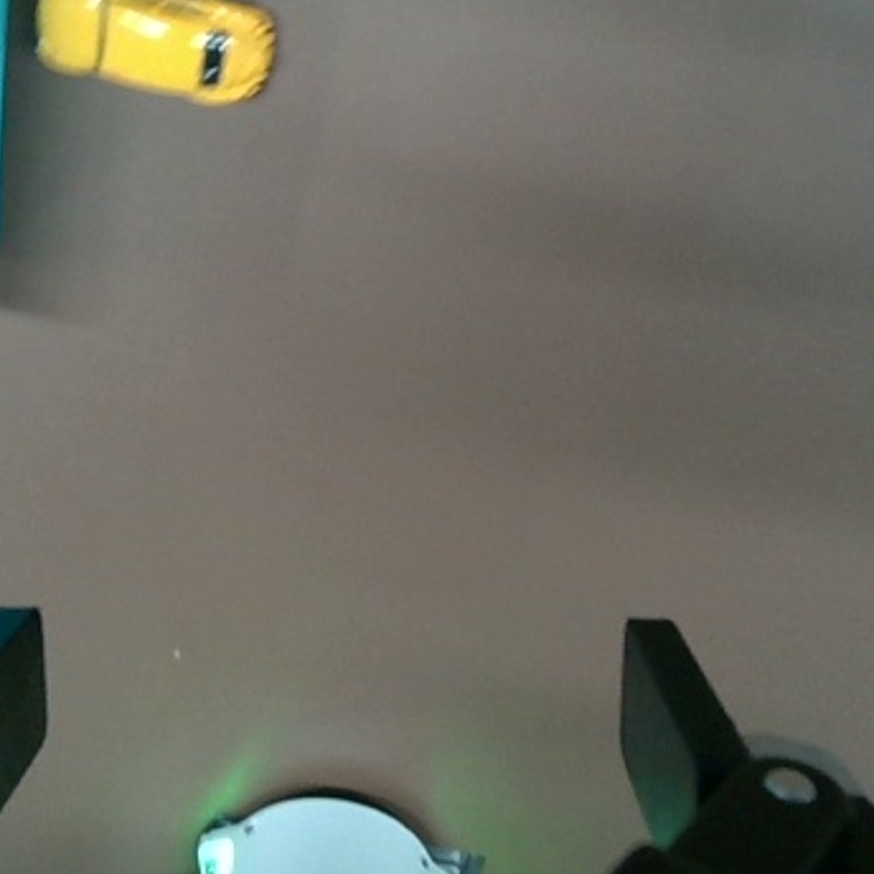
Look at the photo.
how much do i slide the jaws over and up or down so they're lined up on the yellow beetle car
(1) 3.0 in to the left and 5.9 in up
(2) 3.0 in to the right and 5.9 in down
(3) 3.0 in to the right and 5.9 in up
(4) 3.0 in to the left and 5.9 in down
1
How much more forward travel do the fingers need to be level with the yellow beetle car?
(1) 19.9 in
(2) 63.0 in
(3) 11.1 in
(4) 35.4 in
3
